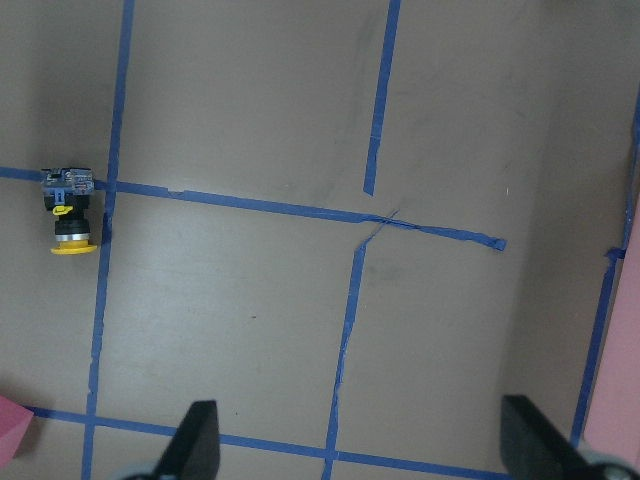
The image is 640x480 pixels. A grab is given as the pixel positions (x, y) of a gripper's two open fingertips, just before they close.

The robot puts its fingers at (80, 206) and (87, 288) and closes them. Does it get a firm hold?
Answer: No

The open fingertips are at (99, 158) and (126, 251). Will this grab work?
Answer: No

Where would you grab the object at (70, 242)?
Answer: [[70, 163], [89, 257]]

